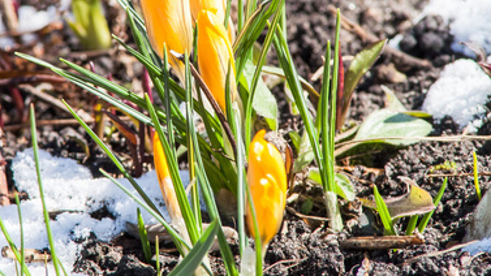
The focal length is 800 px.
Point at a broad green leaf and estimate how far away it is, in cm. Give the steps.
Pixel: (357, 73)
Opposite edges: (339, 126), (379, 41)
Apparent size = sqrt((379 - 339)**2 + (126 - 41)**2) = 94 px
Real size ~ 3.3 cm
Distance = focal length * real size / apparent size = 800 * 3.3 / 94 = 28.1 cm
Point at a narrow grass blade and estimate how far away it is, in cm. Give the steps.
Pixel: (192, 146)
Opposite edges: (185, 55), (199, 233)
Apparent size = sqrt((199 - 185)**2 + (233 - 55)**2) = 179 px
Real size ~ 4.8 cm
Distance = focal length * real size / apparent size = 800 * 4.8 / 179 = 21.5 cm
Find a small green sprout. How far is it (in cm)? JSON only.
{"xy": [89, 18], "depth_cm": 36.8}
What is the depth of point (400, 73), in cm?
33.4
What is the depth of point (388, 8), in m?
0.38
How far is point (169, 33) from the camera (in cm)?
22.4
